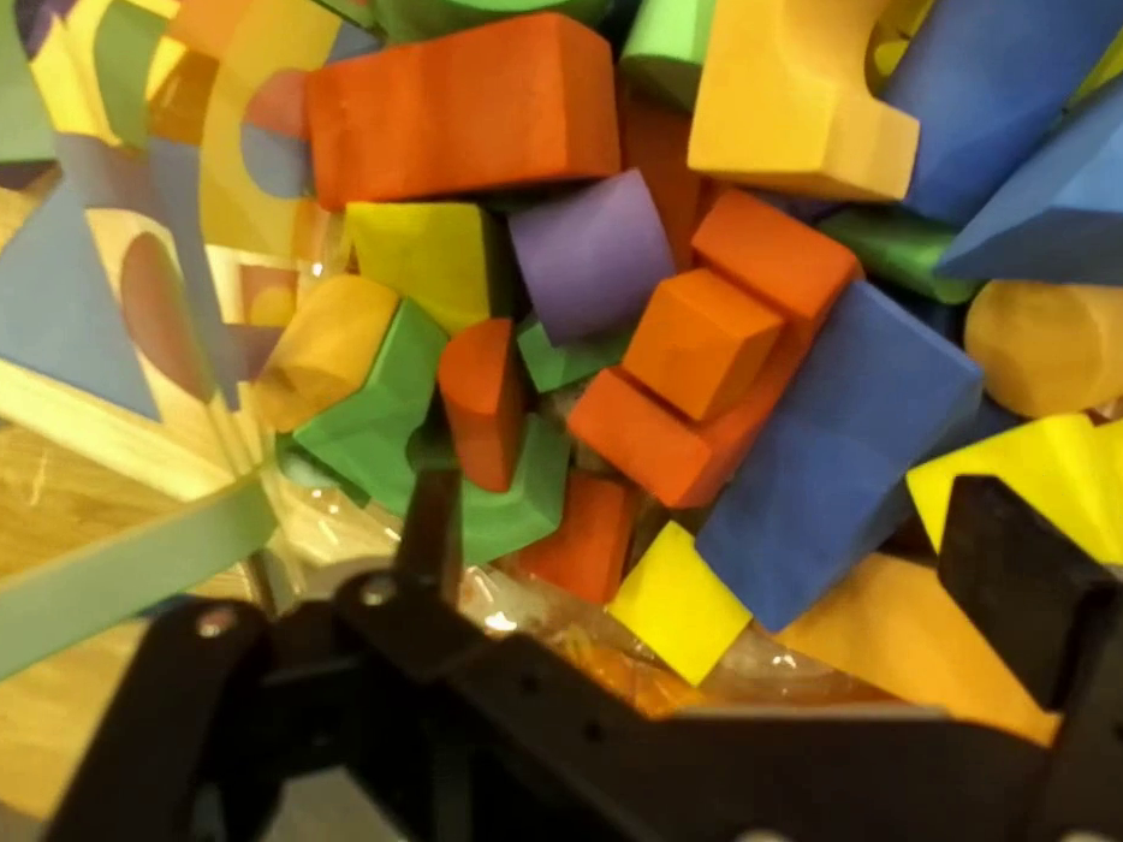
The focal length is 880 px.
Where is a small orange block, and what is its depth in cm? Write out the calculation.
Pixel: (705, 334)
Edge pixels: (664, 397), (736, 286)
Apparent size = sqrt((736 - 664)^2 + (397 - 286)^2) = 132 px
True size ≈ 3.2 cm
Depth = focal length * true size / apparent size = 880 * 3.2 / 132 = 21.3 cm
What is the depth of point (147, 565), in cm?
16.1
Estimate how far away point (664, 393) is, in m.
0.21
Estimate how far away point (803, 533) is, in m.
0.24
